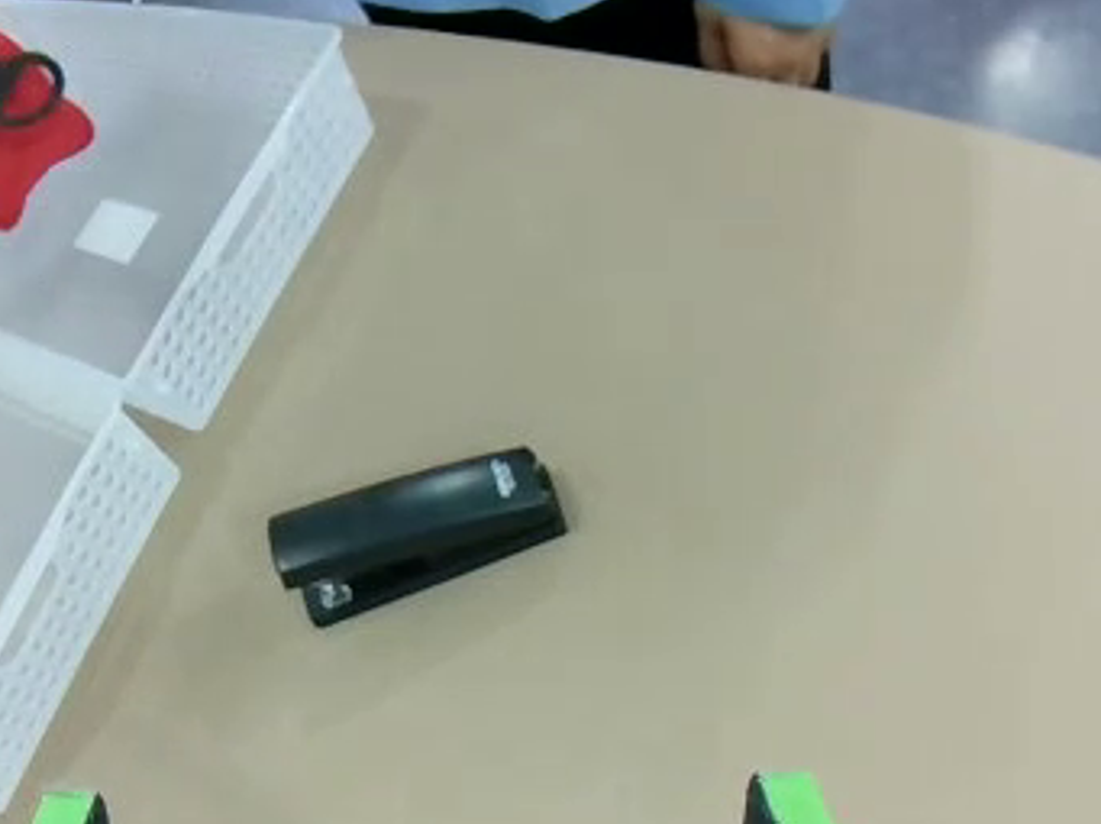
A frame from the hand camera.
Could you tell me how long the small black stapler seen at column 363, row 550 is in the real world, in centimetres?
11.2 cm.
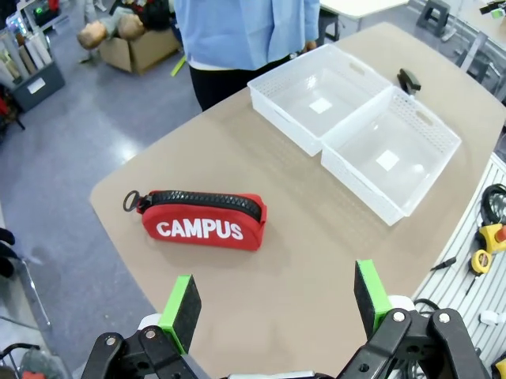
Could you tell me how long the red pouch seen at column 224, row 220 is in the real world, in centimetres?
19.9 cm.
